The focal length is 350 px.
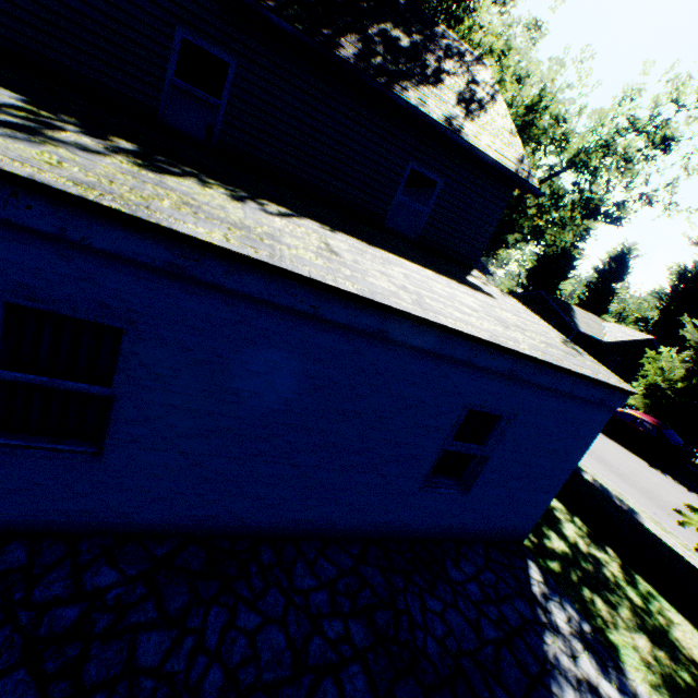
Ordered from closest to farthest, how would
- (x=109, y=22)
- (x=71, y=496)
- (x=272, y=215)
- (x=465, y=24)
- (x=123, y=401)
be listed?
1. (x=123, y=401)
2. (x=71, y=496)
3. (x=272, y=215)
4. (x=109, y=22)
5. (x=465, y=24)

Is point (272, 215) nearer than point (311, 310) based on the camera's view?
No

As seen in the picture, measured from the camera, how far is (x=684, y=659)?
18.3ft

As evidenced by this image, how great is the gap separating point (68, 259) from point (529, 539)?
8438mm

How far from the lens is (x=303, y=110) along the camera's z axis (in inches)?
279

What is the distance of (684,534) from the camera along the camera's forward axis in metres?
10.1

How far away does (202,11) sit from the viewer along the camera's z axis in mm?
6062

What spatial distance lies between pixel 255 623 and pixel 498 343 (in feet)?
13.6

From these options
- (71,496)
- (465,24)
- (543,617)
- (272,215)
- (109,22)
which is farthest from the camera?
(465,24)

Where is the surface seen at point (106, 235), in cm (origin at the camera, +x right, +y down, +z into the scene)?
(-190, -89, 273)

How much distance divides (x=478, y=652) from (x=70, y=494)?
5036mm

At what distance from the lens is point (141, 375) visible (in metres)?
3.30

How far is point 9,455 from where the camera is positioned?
3213 mm

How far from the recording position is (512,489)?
594 cm

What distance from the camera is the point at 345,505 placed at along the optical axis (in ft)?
15.9

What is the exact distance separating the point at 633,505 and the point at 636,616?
217 inches

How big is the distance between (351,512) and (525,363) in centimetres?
317

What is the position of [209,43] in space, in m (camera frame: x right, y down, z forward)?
(-2.49, -5.48, 6.25)

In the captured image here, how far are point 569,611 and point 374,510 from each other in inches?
144

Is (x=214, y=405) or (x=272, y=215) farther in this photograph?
(x=272, y=215)

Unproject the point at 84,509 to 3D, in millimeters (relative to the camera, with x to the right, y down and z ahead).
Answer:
(-2787, 1695, 3678)

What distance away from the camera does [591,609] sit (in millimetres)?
5797
